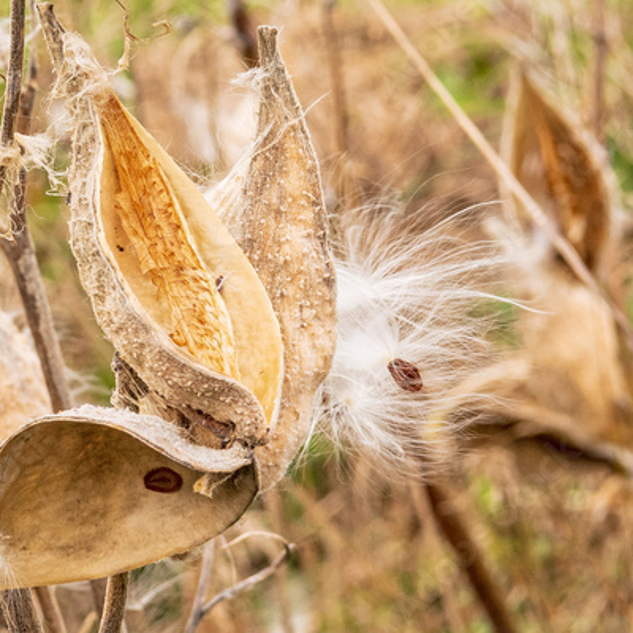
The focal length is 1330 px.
the dried seed pod at x=285, y=249 depth (from camera): 300 millimetres
estimated depth of the spot at pixel x=272, y=132: 304 millimetres
distance the spot at pixel x=272, y=132 to the dried seed pod at x=285, y=249: 28 millimetres
distance from camera to the spot at pixel x=151, y=360: 271 millimetres
the spot at pixel x=87, y=480 depth value: 260 millimetres
